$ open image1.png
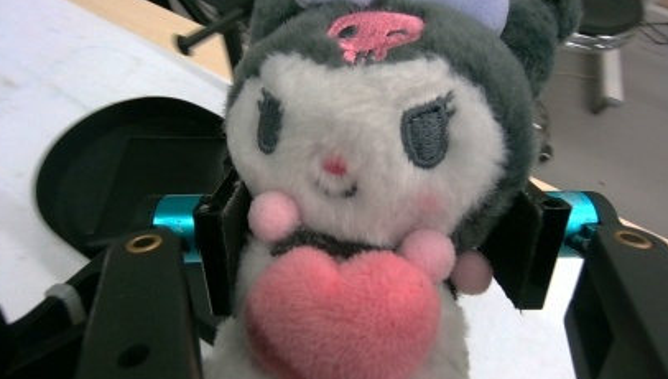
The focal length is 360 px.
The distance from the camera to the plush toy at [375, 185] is 7.1 centimetres.
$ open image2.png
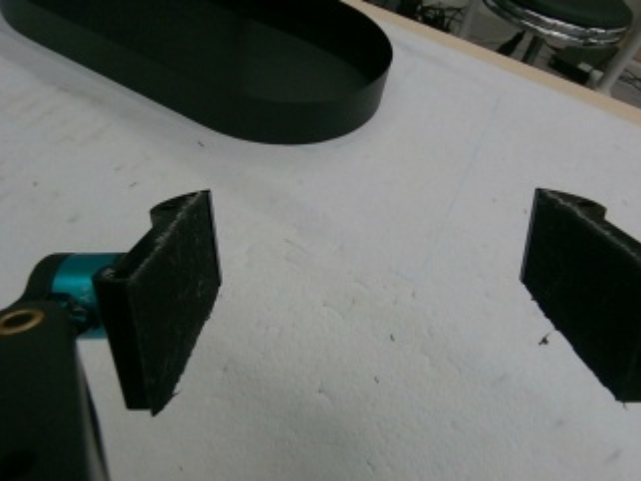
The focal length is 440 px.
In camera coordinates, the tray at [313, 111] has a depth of 24.6 centimetres.
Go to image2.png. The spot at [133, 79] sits 26.4 centimetres from the camera.
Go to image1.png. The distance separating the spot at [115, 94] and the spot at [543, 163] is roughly 127.9 centimetres.
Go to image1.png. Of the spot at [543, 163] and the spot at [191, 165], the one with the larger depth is the spot at [543, 163].
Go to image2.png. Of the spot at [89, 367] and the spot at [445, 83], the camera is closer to the spot at [89, 367].
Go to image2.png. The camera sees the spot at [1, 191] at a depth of 21.0 centimetres.
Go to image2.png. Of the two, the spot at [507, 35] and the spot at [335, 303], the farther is the spot at [507, 35].
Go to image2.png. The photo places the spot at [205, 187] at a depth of 23.0 centimetres.
